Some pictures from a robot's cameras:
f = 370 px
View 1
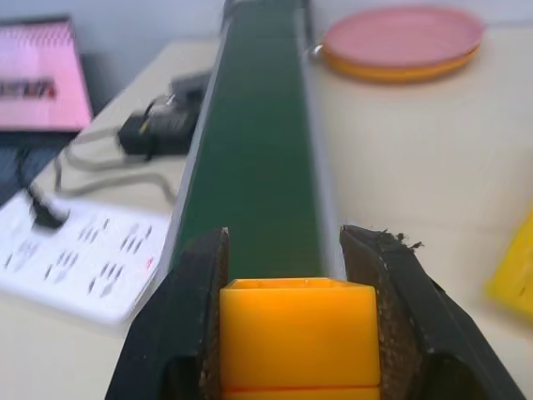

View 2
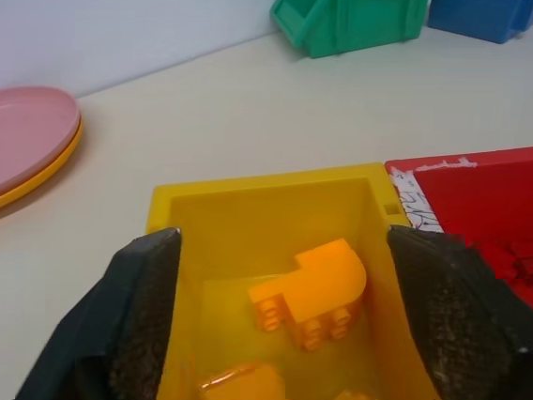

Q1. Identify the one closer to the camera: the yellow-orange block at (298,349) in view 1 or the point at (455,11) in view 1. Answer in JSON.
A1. {"estimate": "yellow-orange block at (298,349) in view 1"}

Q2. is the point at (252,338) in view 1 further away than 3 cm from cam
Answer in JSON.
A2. {"estimate": true}

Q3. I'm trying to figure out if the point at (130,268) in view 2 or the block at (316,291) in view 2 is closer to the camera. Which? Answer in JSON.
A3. {"estimate": "point at (130,268) in view 2"}

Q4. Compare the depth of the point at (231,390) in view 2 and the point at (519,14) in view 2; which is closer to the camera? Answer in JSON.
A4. {"estimate": "point at (231,390) in view 2"}

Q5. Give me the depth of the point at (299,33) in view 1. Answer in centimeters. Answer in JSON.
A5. {"estimate_cm": 46}

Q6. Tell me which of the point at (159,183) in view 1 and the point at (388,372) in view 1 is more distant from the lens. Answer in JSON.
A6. {"estimate": "point at (159,183) in view 1"}

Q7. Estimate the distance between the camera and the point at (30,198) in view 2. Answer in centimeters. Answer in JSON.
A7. {"estimate_cm": 34}

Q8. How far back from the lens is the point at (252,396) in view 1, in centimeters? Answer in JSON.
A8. {"estimate_cm": 7}

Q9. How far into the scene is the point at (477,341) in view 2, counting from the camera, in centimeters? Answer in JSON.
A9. {"estimate_cm": 6}

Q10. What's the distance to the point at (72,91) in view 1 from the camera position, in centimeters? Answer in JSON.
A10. {"estimate_cm": 76}

